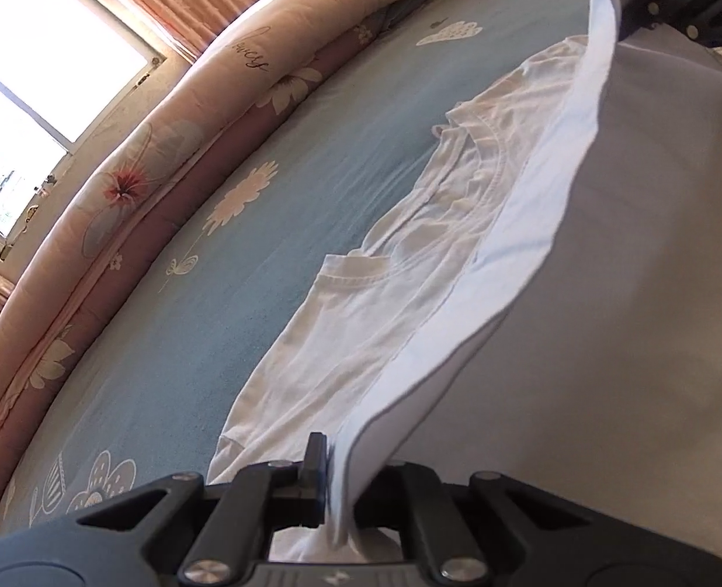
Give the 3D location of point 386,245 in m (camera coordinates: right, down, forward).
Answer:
(0.018, -0.034, 0.306)

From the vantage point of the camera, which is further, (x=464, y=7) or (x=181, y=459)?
(x=464, y=7)

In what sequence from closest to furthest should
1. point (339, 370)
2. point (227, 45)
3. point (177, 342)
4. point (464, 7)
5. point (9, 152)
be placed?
point (339, 370) < point (177, 342) < point (464, 7) < point (227, 45) < point (9, 152)

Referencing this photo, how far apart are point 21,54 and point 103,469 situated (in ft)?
8.061

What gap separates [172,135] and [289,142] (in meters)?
0.225

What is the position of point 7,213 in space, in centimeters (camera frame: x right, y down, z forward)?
(-193.4, -51.4, 179.9)

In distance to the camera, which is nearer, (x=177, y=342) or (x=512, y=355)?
(x=512, y=355)

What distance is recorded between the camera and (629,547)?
5.4 centimetres

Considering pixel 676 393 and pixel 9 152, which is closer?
pixel 676 393

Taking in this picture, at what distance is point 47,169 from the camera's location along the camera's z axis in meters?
1.852

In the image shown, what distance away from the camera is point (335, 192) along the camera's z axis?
0.419 metres

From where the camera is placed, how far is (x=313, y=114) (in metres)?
0.665

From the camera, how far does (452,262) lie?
25.2 cm

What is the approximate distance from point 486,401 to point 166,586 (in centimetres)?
15.0

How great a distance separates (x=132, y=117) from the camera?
1.921 meters

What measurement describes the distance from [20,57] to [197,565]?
2.697 meters

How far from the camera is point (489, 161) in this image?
29.5cm

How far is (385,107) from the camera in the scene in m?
0.486

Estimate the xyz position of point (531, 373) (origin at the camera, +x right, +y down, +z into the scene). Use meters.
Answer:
(0.072, 0.032, 0.171)

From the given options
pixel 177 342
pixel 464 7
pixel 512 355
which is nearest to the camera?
pixel 512 355

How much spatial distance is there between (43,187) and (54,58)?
0.739 m

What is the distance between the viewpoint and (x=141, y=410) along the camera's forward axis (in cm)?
39.7

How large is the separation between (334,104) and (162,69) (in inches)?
72.92
